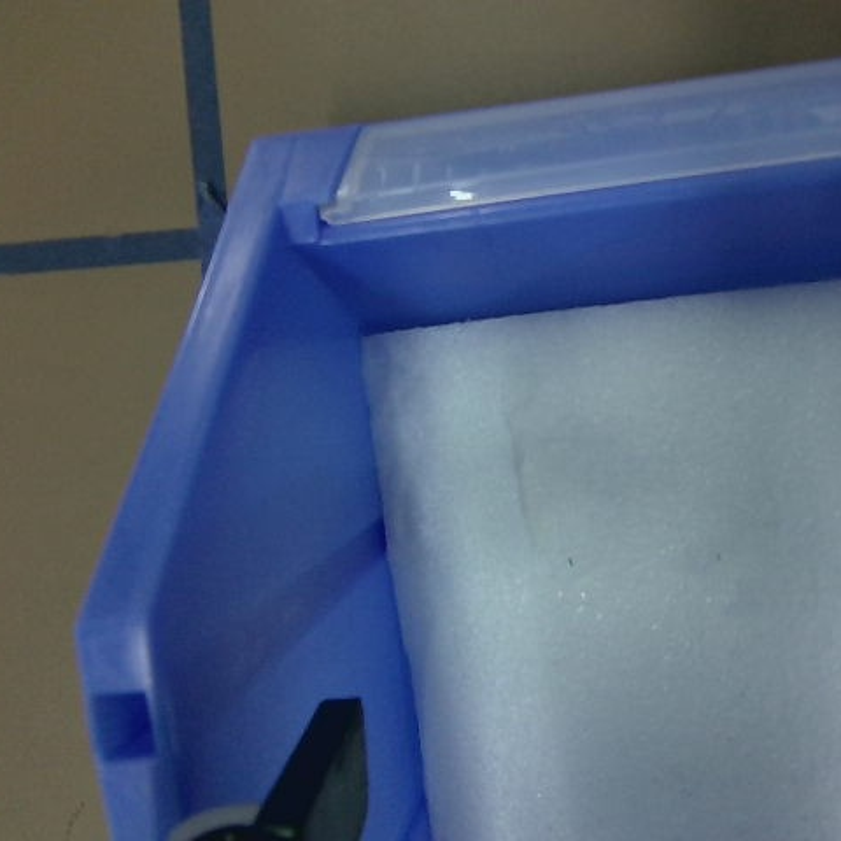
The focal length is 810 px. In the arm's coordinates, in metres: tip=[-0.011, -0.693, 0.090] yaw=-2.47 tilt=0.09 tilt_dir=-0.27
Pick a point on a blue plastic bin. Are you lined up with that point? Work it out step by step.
Blue plastic bin: at (240, 608)
Going straight down, the gripper lands at: (601, 620)
Gap right in the image ≈ -0.068 m
Gap up in the image ≈ 0.024 m
Image right, in the arm's axes = (cos(yaw), sin(yaw)) = (cos(-2.47), sin(-2.47)) = (-0.783, -0.622)
Image up, in the arm's axes = (-sin(yaw), cos(yaw)) = (0.622, -0.783)
Move = gap right × image right + gap up × image up = -0.068 × (-0.783, -0.622) + 0.024 × (0.622, -0.783) = (0.068, 0.024) m
Goal = tip + move = (-0.011, -0.693) + (0.068, 0.024) = (0.057, -0.669) m
Length of the move = √(0.068² + 0.024²) = 0.072 m
Lined up (within 0.02 m)? 0.072 ≥ 0.02, so no
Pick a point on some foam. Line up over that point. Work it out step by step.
Foam: at (684, 521)
Going straight down, the gripper lands at: (601, 620)
Gap right in the image ≈ 0.023 m
Gap up in the image ≈ 0.027 m
Image right, in the arm's axes = (cos(yaw), sin(yaw)) = (cos(-2.47), sin(-2.47)) = (-0.783, -0.622)
Image up, in the arm's axes = (-sin(yaw), cos(yaw)) = (0.622, -0.783)
Move = gap right × image right + gap up × image up = 0.023 × (-0.783, -0.622) + 0.027 × (0.622, -0.783) = (-0.001, -0.035) m
Goal = tip + move = (-0.011, -0.693) + (-0.001, -0.035) = (-0.012, -0.728) m
Length of the move = √((-0.001)² + (-0.035)²) = 0.035 m
Lined up already (within 0.02 m)? 0.035 ≥ 0.02, so no
